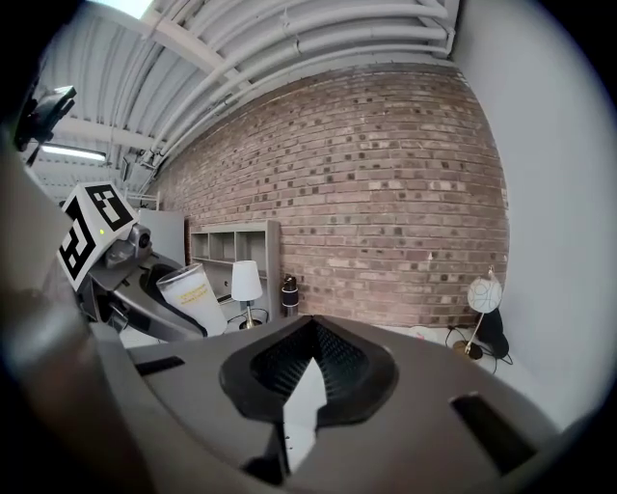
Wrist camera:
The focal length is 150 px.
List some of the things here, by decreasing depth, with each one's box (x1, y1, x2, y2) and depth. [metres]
- grey cubby shelf: [190, 220, 281, 320], 1.027 m
- white table lamp: [231, 261, 263, 328], 0.638 m

